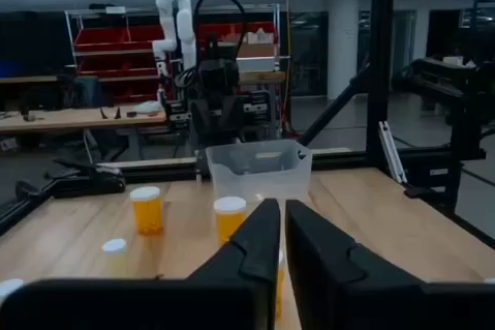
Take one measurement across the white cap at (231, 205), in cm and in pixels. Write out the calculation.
Physical size ≈ 4.5 cm
Edges: (213, 205), (245, 205)
Apparent size = 245 - 213 = 32 px
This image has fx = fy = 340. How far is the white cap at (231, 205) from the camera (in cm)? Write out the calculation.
Distance from the camera = focal length · physical size / apparent size = 340 · 4.5 / 32 = 47.8 cm
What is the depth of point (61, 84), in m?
3.553
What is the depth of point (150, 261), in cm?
45.4
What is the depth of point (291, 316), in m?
0.346
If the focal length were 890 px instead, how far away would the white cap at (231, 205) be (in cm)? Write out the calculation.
Distance from the camera = focal length · physical size / apparent size = 890 · 4.5 / 32 = 125.2 cm
